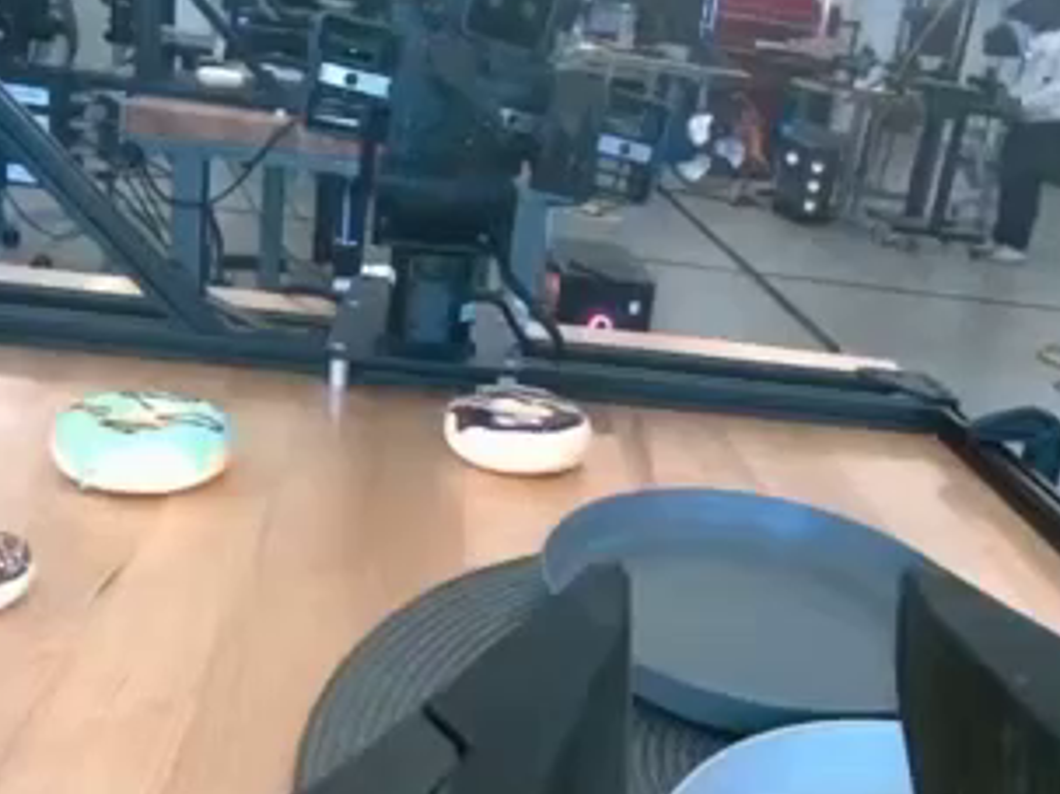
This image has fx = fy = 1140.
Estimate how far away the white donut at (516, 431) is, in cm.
64.6
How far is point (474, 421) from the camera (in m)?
0.646
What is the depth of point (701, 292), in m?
3.322
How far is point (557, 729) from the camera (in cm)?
7.4
